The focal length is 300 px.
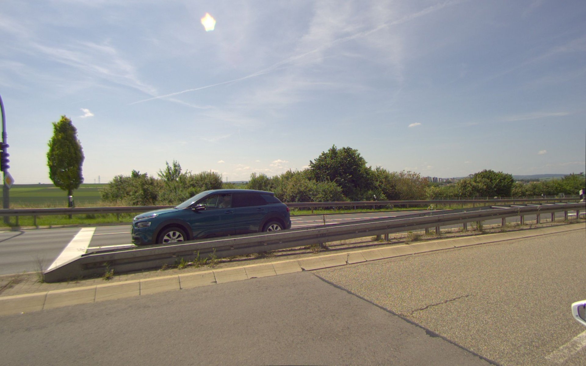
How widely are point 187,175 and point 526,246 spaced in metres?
23.9

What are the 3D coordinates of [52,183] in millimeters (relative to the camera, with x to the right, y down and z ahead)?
(-14741, -107, 18290)

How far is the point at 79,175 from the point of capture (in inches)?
739

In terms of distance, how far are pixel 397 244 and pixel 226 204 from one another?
4.23m

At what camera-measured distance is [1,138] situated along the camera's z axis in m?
14.2

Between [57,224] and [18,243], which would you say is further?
[57,224]

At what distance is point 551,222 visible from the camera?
11.2m

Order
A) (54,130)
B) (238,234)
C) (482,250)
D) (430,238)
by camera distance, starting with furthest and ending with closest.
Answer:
(54,130), (430,238), (482,250), (238,234)

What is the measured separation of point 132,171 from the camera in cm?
3054

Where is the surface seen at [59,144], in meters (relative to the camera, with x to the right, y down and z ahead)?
(-13.88, -2.31, 17.70)

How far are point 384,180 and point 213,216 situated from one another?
2475cm

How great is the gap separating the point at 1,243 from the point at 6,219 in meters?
7.58

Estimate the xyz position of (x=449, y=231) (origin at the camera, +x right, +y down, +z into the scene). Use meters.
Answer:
(4.49, 1.31, 8.73)

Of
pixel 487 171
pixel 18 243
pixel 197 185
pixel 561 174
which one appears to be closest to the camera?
pixel 18 243

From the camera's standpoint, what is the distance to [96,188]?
28.8 m

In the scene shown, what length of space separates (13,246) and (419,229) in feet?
36.1

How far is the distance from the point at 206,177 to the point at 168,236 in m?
19.0

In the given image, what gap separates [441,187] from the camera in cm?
5181

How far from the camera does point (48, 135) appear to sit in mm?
17625

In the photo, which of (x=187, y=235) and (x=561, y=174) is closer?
(x=187, y=235)

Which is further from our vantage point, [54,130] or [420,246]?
[54,130]

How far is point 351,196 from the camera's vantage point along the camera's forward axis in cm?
2569

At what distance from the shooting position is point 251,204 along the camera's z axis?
8.02m
